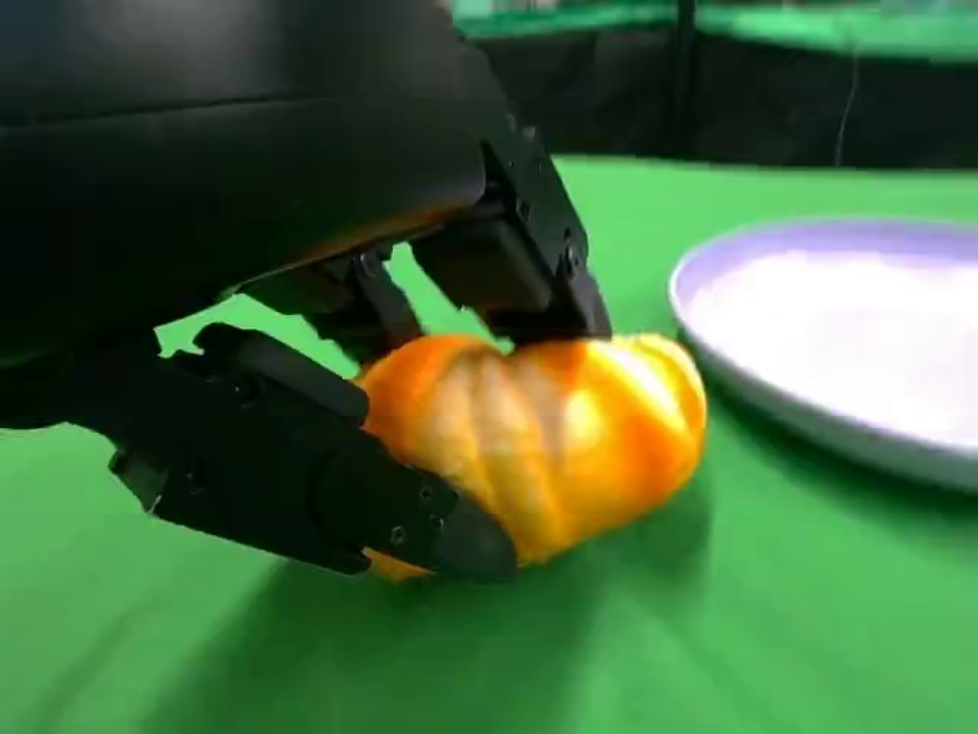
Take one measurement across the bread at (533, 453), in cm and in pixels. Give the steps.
Real size ≈ 5.0 cm
Edge pixels: (532, 344), (534, 562)
Apparent size = √((534 − 532)² + (562 − 344)²) = 218 px
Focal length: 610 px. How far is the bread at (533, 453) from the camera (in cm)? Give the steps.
Depth = focal length × real size / apparent size = 610 × 5.0 / 218 = 14.0 cm
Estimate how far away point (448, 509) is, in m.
0.12
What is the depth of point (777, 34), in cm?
82.9
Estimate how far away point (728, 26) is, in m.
0.85
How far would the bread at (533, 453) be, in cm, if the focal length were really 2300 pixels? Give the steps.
Depth = focal length × real size / apparent size = 2300 × 5.0 / 218 = 52.8 cm
